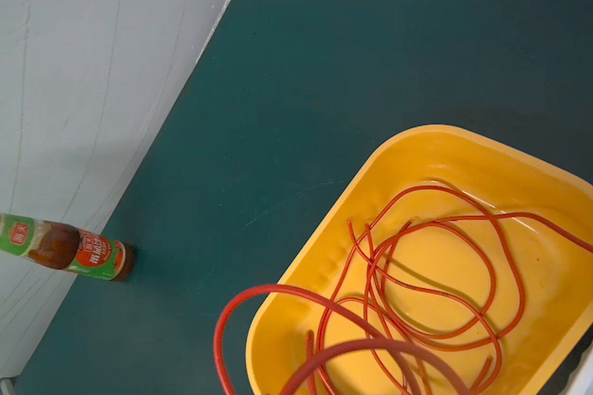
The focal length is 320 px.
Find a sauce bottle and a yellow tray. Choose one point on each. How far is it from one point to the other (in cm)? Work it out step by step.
Sauce bottle: at (60, 246), depth ≈ 36.8 cm
Yellow tray: at (445, 155), depth ≈ 25.5 cm
Gap across the image ≈ 39.0 cm
Depth gap = 36.8 − 25.5 = 11.3 cm
Distance = √(gap across the image² + depth gap²) = √(39.0² + 11.3²) = 40.6 cm
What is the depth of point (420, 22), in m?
0.35
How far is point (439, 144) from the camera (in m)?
0.25
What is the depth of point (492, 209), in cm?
26.1
